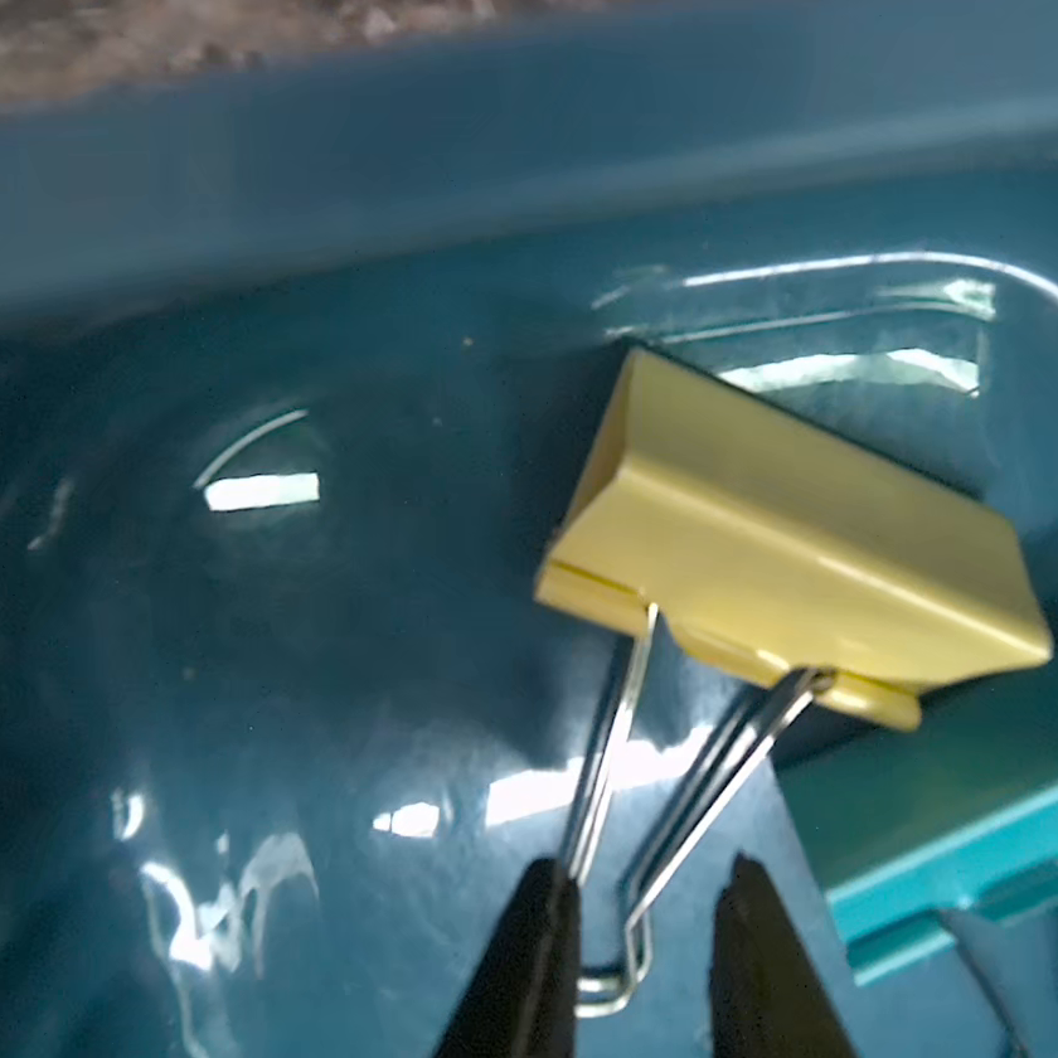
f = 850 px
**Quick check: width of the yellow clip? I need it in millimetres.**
29 mm.

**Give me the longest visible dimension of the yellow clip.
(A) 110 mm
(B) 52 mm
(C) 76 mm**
(B) 52 mm

